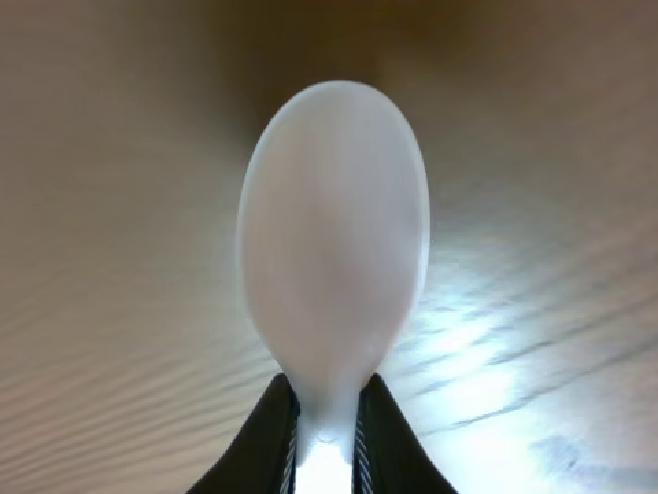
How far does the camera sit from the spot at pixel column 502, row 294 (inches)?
The camera is 4.7 in from the spot at pixel column 502, row 294.
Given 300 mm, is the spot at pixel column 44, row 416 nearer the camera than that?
Yep.
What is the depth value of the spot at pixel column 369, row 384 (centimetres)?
8.5 cm or so.
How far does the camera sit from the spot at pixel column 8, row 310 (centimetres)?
Its depth is about 14.3 cm.
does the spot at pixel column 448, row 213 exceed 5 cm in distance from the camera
Yep.
